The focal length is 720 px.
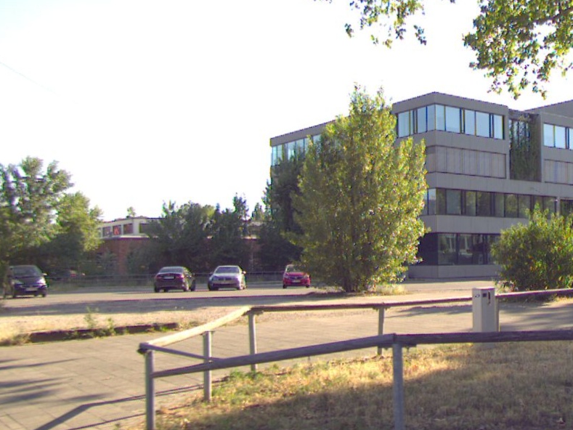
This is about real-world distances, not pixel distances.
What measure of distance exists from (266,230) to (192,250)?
324 inches

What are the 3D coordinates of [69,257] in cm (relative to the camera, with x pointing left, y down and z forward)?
(1618, 318, 5948)

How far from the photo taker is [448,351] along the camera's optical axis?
985 centimetres

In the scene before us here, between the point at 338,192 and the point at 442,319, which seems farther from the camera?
the point at 338,192

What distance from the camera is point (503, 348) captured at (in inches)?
397

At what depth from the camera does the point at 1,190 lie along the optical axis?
59246 millimetres

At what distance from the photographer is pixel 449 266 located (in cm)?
6562

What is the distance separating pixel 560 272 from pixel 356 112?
15.7 meters

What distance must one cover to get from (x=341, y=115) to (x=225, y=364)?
27.0 metres

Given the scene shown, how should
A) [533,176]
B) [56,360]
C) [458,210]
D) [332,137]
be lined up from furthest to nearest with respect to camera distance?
[533,176], [458,210], [332,137], [56,360]

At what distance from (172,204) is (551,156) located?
126 ft

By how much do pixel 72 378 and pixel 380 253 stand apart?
2545 centimetres

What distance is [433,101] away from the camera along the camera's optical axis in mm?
65362

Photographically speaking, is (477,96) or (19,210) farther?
(477,96)

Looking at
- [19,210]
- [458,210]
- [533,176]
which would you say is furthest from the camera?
[533,176]

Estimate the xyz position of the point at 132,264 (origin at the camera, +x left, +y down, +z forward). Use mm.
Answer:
(12545, 4095, 64162)

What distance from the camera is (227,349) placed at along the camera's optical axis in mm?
11620

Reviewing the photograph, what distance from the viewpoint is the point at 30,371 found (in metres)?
10.6

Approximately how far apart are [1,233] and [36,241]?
8.28 feet

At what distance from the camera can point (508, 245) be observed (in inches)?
803

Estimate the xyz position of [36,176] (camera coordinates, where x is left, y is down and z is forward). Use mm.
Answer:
(18540, -2740, 59867)

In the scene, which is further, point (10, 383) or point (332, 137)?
point (332, 137)

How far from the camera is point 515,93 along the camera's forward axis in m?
20.3
